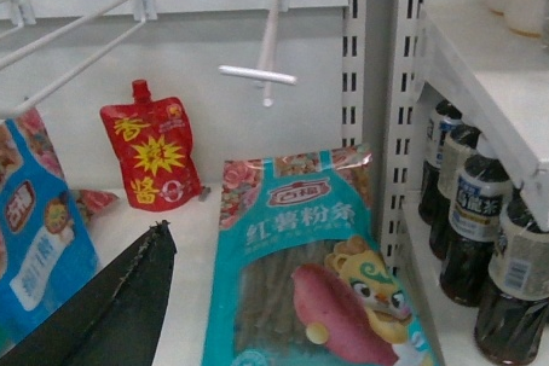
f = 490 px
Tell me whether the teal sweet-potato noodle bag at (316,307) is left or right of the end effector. left
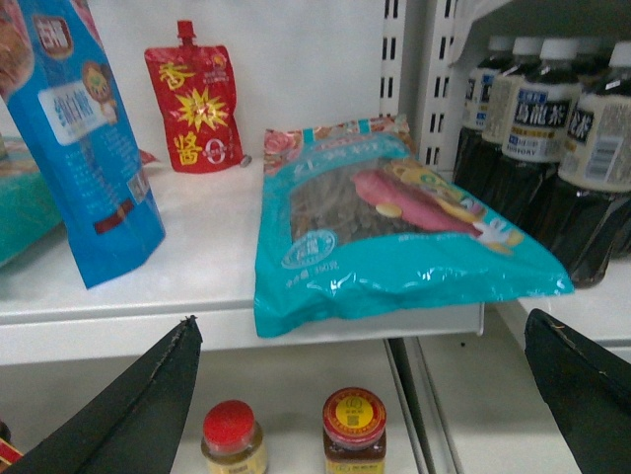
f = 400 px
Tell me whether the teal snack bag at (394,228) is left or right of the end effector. right
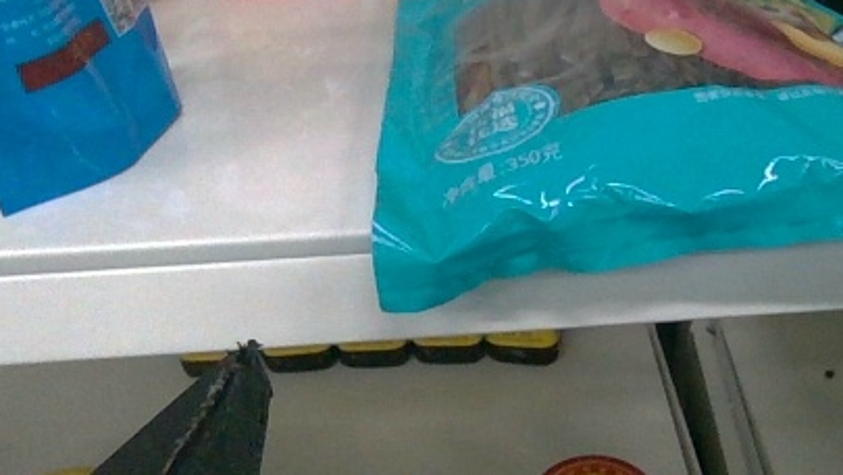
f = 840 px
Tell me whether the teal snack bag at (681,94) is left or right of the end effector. right
